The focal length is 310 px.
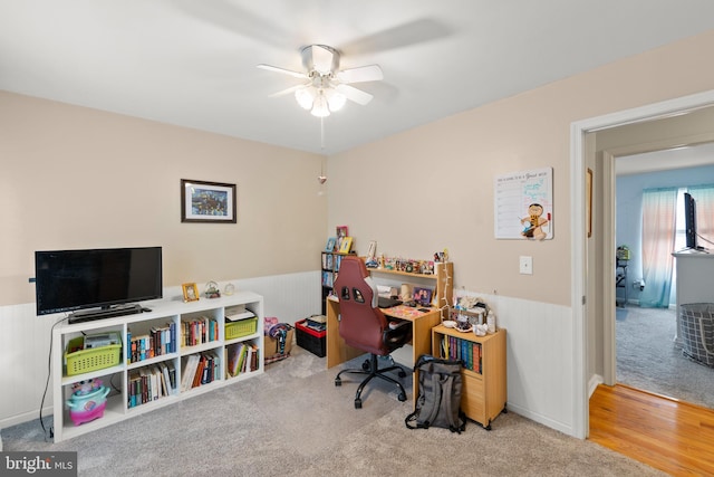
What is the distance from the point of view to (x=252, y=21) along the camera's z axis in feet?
5.06

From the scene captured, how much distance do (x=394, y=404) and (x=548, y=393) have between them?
113 centimetres

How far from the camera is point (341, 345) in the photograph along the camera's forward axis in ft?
10.8

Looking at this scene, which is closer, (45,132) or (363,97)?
(363,97)

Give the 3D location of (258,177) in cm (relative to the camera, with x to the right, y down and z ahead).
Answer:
(-114, -71, 361)

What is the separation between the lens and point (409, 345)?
315 cm

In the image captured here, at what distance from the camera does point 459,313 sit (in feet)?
8.51

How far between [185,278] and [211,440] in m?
1.56

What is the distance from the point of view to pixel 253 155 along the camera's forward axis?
3.57 meters

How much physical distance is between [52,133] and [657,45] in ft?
13.5

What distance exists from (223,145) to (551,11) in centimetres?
298

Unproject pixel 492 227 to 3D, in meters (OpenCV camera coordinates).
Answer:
(1.10, -0.09, 2.54)

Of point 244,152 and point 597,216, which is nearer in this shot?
point 597,216

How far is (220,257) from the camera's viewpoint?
3336mm

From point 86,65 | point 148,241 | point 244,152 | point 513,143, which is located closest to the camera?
point 86,65

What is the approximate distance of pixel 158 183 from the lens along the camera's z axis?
2.94m

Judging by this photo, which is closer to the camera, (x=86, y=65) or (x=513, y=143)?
(x=86, y=65)

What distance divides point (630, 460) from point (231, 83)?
3.50 m

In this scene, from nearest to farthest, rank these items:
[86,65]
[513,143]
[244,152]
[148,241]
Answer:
[86,65]
[513,143]
[148,241]
[244,152]

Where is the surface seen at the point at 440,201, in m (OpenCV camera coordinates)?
(0.77, -0.34, 2.91)

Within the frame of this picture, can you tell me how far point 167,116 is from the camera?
280 cm

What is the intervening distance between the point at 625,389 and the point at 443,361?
1.80 m

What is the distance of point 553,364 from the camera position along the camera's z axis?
2.22 meters
